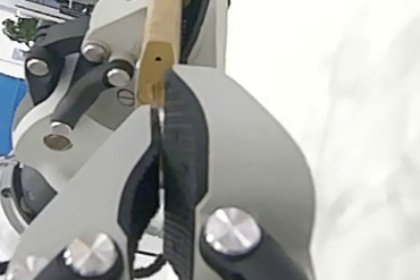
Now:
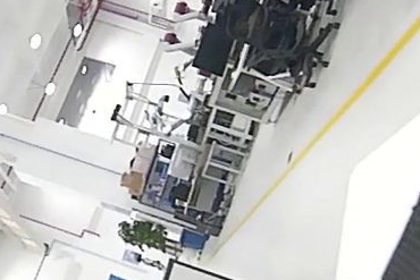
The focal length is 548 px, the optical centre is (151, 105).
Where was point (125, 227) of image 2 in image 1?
[9, 25]
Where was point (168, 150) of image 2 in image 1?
out of view
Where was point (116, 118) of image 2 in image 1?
out of view
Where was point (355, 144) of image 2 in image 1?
out of view
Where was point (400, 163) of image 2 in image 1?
out of view
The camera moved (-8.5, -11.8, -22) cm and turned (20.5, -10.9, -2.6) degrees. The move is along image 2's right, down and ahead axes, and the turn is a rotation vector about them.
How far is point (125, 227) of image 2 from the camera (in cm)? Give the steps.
Match in image 1: (9, 25)
Lens distortion: small
Corrected for the turn = (9, 25) rotated by (-20.5, 10.9, 2.6) degrees = (116, 219)
Disparity in x = 116 - 125 = -9 px, too small to triangulate
Estimated depth ≈ 631.0 cm
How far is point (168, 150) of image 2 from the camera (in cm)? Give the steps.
Match in image 1: out of view, so can't triangulate
Estimated depth ≈ 604.8 cm
